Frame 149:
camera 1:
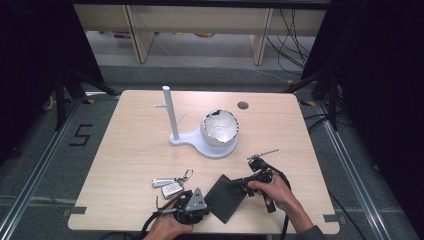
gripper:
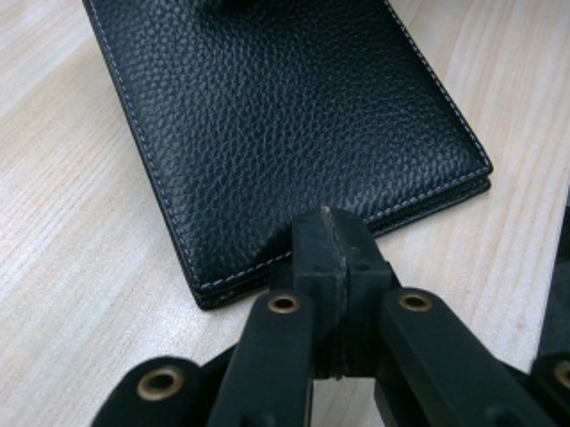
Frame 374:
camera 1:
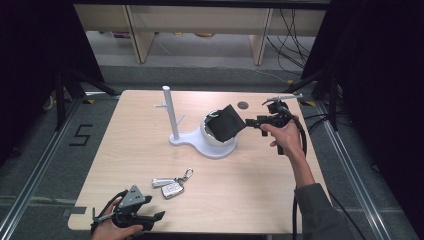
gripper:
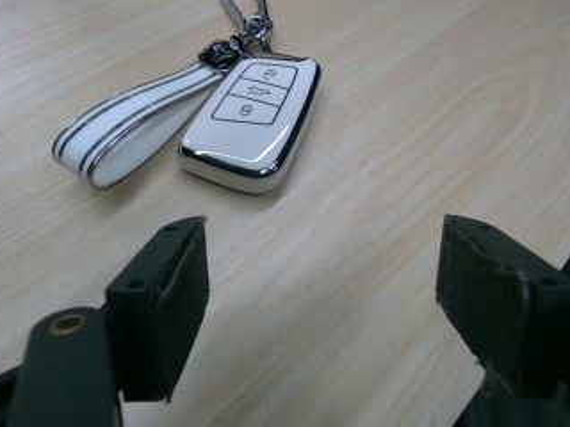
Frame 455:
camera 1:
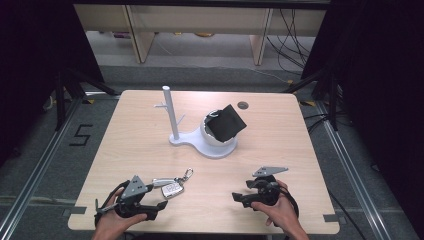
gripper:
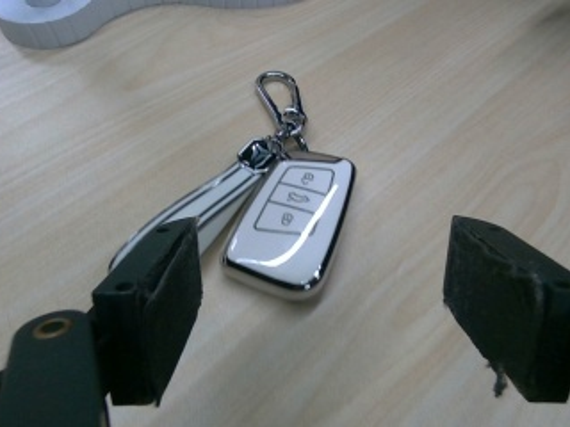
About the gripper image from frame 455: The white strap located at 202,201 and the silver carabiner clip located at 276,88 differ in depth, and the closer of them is the white strap.
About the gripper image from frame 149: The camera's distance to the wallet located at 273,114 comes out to 0.11 meters.
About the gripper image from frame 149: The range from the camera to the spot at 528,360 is 0.10 meters.
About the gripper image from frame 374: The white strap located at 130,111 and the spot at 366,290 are 0.10 meters apart.
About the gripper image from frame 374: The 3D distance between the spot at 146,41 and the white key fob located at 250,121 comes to 0.08 meters.
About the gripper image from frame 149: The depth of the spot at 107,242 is 0.12 meters.
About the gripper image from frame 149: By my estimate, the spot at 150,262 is 0.12 meters from the camera.
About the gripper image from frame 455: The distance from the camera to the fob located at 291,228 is 0.15 meters.
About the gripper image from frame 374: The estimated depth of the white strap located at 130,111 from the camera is 0.14 meters.
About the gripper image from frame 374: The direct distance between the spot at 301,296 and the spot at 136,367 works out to 0.07 meters.
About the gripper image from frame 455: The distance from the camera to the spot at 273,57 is 0.23 meters.
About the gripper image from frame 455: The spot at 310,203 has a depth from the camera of 0.16 meters.
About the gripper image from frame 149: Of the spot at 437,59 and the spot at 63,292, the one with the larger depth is the spot at 437,59.
